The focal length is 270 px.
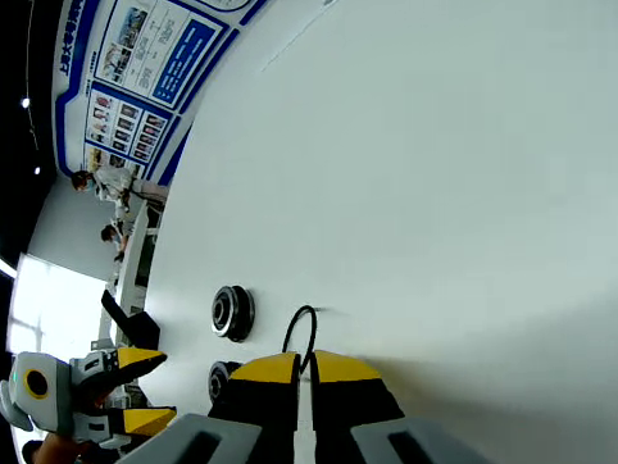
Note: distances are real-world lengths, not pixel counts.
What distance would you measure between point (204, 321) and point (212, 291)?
34mm

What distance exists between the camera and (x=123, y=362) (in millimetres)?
164

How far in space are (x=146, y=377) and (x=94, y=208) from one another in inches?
164.09

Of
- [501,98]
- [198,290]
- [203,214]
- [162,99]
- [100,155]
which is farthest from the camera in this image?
[100,155]

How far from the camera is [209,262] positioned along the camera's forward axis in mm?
299

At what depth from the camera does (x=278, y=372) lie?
0.086 metres

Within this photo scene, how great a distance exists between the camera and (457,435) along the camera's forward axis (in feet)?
0.230

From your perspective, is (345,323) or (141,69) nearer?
(345,323)

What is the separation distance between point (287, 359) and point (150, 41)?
2650 millimetres

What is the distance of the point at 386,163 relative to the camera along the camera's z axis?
142mm

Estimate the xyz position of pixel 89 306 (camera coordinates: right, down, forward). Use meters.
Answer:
(-3.136, 1.101, 2.822)

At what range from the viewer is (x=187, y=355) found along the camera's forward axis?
27.8cm

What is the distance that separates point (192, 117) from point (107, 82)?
1.085 meters

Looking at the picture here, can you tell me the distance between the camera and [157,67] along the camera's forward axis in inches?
73.94

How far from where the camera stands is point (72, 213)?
2.983 metres

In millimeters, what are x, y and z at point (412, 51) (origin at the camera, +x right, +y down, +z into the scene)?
(72, -124, 147)

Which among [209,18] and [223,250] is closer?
[223,250]

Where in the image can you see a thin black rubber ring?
(301, 324)
